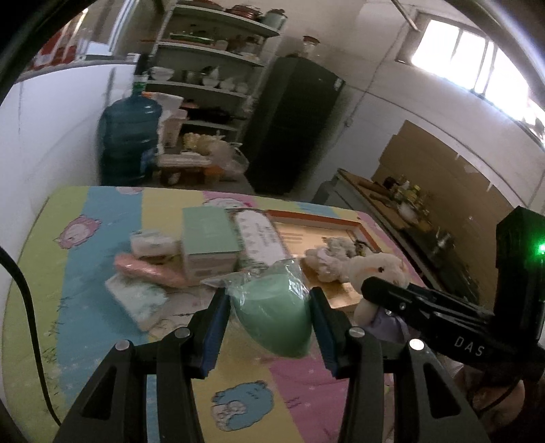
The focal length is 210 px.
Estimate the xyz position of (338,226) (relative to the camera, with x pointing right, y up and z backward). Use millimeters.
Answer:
(173, 31, -517)

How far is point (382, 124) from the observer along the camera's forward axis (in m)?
1.476

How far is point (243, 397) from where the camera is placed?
18.1cm

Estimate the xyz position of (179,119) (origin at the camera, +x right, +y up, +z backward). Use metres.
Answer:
(-0.566, 0.738, -1.052)

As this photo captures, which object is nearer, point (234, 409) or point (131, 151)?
point (234, 409)

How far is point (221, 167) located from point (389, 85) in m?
1.728

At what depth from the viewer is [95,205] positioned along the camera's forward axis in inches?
11.10

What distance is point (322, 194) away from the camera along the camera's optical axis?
5.543 ft

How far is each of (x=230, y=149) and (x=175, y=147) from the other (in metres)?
0.471

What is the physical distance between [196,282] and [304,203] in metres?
0.400

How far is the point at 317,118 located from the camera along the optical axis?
5.764 feet

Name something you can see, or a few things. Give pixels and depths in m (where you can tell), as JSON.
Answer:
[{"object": "dark fridge", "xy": [290, 130], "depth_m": 1.780}, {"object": "mint-green box", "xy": [209, 235], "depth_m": 0.253}, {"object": "long printed pack", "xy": [259, 239], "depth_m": 0.294}, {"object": "pastel cartoon mat", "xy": [85, 273]}, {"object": "pink packet", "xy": [146, 271], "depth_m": 0.212}, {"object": "clear plastic wrapper", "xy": [273, 314]}]

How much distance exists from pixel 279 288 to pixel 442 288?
3.413 ft

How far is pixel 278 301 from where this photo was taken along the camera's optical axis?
4.06 inches

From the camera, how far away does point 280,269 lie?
0.121 m

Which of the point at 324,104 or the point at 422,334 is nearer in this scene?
the point at 422,334

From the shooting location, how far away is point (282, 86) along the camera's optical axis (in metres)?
1.496

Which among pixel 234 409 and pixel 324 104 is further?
pixel 324 104
